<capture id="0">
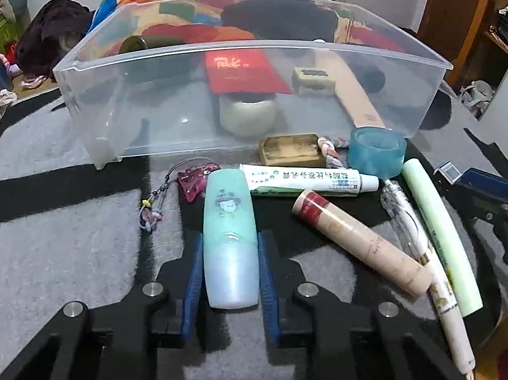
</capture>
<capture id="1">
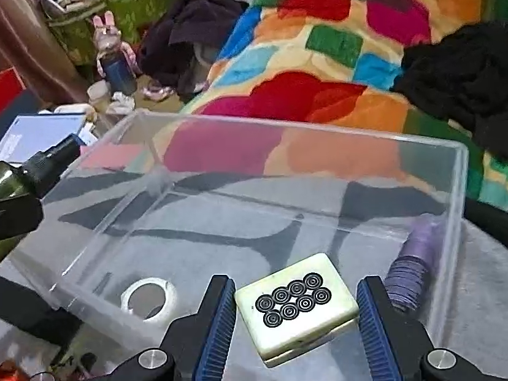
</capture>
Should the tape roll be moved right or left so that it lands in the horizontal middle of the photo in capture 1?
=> right
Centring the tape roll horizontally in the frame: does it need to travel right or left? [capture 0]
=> left
